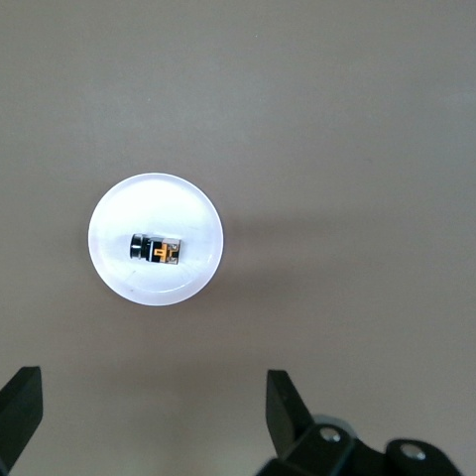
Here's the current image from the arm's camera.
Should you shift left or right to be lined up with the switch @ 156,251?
left
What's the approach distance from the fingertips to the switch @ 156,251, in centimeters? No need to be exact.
35 centimeters
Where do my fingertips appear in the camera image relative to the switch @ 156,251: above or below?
below
